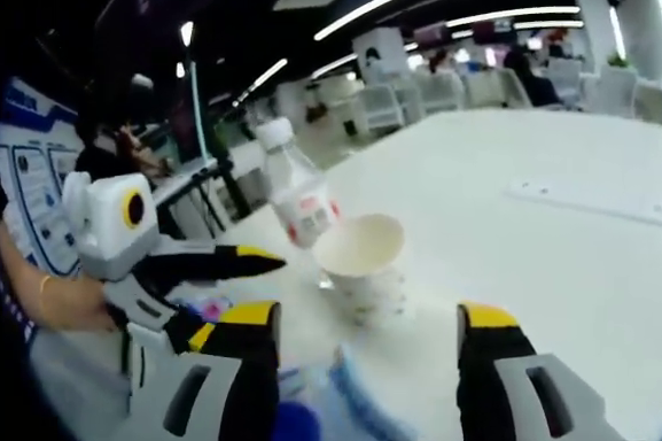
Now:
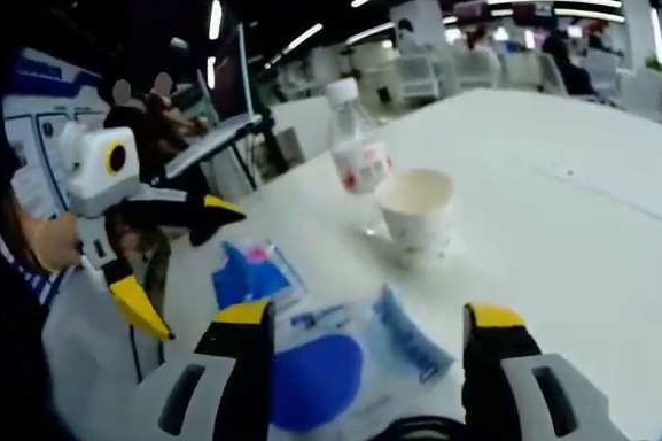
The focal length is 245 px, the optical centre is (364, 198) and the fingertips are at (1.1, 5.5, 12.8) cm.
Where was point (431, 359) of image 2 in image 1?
[389, 437]
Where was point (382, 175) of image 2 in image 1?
[326, 224]
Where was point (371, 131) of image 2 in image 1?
[311, 176]
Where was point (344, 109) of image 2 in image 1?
[279, 154]
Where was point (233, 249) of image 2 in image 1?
[187, 306]
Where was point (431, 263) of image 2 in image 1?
[389, 321]
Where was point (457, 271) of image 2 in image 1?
[420, 323]
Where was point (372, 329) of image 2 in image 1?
[327, 397]
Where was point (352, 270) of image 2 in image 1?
[306, 329]
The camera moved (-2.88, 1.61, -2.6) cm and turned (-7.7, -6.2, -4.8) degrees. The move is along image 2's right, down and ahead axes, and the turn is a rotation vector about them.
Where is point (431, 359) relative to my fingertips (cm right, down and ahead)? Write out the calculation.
Same point in image 1: (389, 437)
Lens distortion: too large to triangulate
Depth by eye ≈ 12.6 cm
Right of the camera ≈ 4.2 cm
Down from the camera ≈ 10.2 cm
Offset = (right, down, depth) − fingertips = (4.2, 10.2, 12.6) − (1.1, 5.5, 12.8) = (3.1, 4.7, -0.2) cm
Between the fingers? no
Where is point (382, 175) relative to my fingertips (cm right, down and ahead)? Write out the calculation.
Same point in image 1: (326, 224)
Lens distortion: small
Without the rotation = (326, 224) rotated by (7.7, 6.2, 4.8) degrees = (352, 189)
Disparity in x = 352 − 382 = -30 px
Pixels from centre = 352 − 364 = -12 px
Depth = (focal length × move right − pixels from centre × move ahead) ÷ disparity = (245 × (-2.88) − (-12) × (-2.6)) ÷ (-30) = (-705.6 − 31.2) ÷ (-30) = -736.8 ÷ (-30) = 24.6 cm
Right of the camera = (x − centre x) × depth ÷ focal length = (382 − 364) × 24.6 ÷ 245 = 1.8 cm
Down from the camera = (y − centre y) × depth ÷ focal length = (175 − 198) × 24.6 ÷ 245 = -2.3 cm
Offset = (right, down, depth) − fingertips = (1.8, -2.3, 24.6) − (1.1, 5.5, 12.8) = (0.7, -7.8, 11.8) cm
Between the fingers? no
